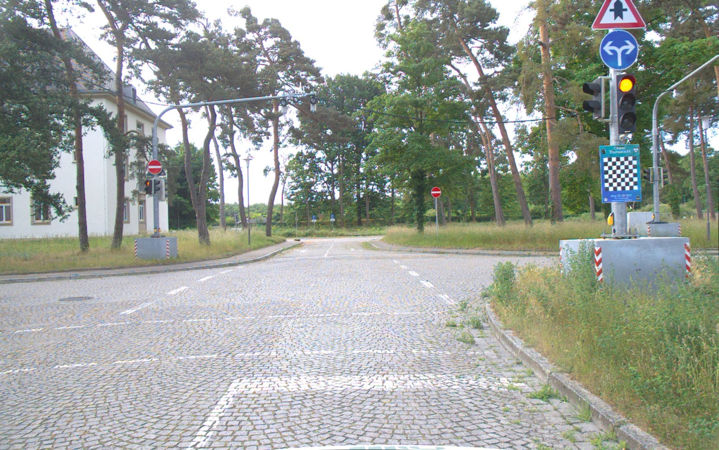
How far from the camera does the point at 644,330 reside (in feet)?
18.1

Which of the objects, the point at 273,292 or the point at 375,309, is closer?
the point at 375,309

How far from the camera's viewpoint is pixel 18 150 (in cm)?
2062

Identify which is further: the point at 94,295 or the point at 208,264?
the point at 208,264

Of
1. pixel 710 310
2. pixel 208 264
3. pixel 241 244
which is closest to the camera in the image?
pixel 710 310

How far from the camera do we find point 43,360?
24.9 feet

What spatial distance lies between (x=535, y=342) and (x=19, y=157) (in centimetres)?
1940

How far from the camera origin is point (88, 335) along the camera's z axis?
921cm

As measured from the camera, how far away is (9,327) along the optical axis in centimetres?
1068

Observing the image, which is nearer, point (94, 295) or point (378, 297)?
point (378, 297)

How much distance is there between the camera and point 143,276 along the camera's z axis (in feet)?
68.7

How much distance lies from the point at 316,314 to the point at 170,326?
2.37 meters

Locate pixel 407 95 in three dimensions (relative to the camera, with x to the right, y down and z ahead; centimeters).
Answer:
(287, -807, 4067)

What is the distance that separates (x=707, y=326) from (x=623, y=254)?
414cm

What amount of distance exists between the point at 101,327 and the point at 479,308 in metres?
6.28

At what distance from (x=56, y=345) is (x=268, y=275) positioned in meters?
10.2

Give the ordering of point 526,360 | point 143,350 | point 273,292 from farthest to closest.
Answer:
point 273,292 → point 143,350 → point 526,360

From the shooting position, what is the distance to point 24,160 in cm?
2192

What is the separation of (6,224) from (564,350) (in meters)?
52.5

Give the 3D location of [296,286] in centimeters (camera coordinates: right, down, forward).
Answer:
(-170, 153, 1500)

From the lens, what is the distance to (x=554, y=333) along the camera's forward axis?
6827mm

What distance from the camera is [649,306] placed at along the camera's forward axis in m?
5.49

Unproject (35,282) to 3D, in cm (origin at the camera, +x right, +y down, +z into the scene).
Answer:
(-1084, 191, 1987)
